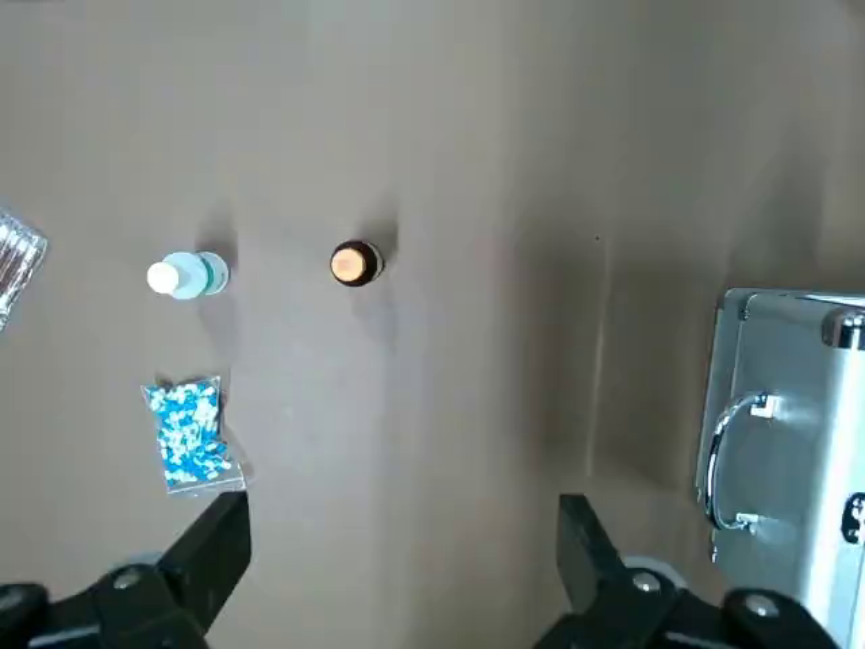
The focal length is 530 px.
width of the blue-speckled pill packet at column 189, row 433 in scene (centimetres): 7.9
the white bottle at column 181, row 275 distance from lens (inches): 19.1
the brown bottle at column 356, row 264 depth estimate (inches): 18.7
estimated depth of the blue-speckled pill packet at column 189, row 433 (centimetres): 58.9
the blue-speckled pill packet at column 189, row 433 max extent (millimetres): 133
